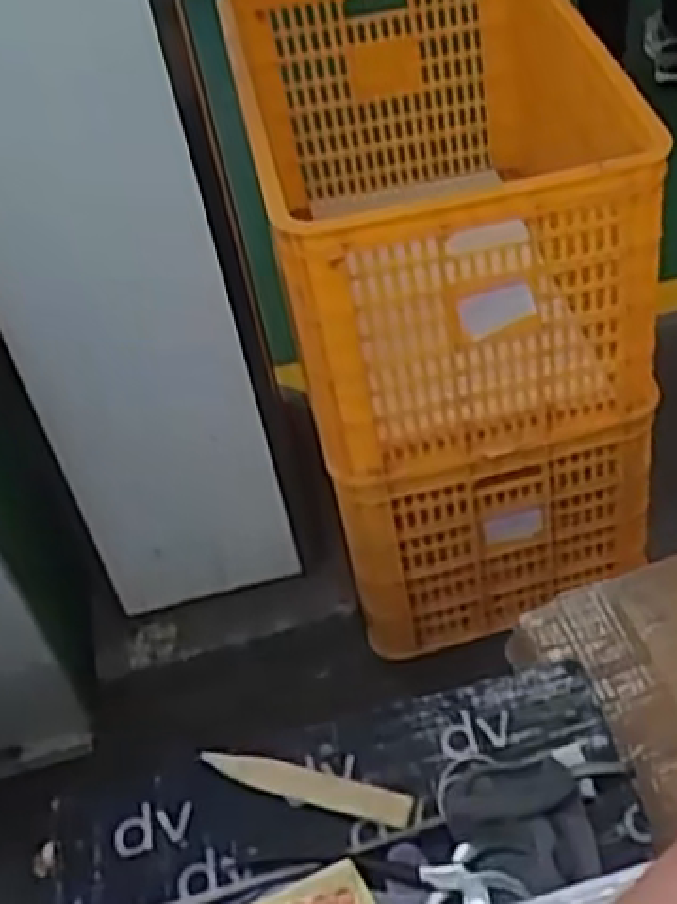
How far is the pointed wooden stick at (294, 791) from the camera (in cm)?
78.4
